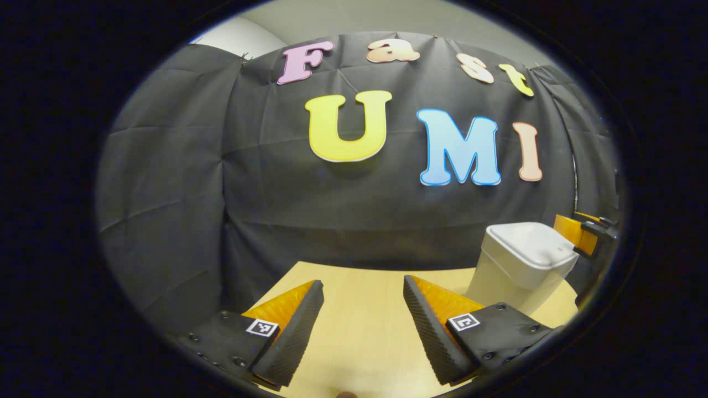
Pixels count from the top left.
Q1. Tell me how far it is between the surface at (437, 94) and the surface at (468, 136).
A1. Looks like 230 millimetres.

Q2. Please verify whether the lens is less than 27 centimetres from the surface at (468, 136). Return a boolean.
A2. False

